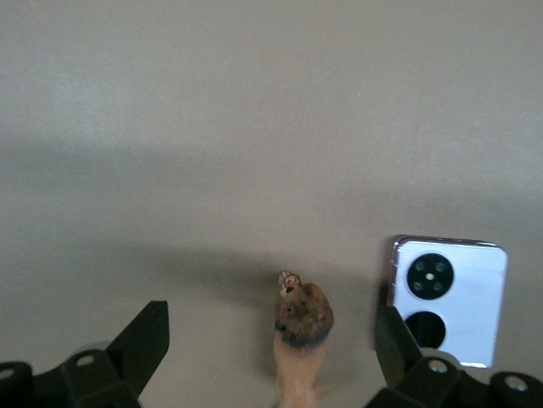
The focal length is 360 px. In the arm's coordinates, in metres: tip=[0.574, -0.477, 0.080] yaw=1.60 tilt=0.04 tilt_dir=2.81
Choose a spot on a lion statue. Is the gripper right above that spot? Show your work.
Lion statue: pixel (302, 330)
Going straight down, the gripper lands at: (275, 310)
Gap right in the image ≈ 0.014 m
Gap up in the image ≈ -0.008 m
Image right, in the arm's axes = (cos(yaw), sin(yaw)) = (cos(1.60), sin(1.60)) = (-0.029, 1.000)
Image up, in the arm's axes = (-sin(yaw), cos(yaw)) = (-1.000, -0.029)
Move = gap right * image right + gap up * image up = 0.014 * (-0.029, 1.000) + (-0.008) * (-1.000, -0.029) = (0.008, 0.014) m
New position = tip + move = (0.574, -0.477) + (0.008, 0.014) = (0.582, -0.463) m
Length of the move = sqrt(0.008^2 + 0.014^2) = 0.016 m
Lined up (within 0.02 m)? 0.016 < 0.02, so yes
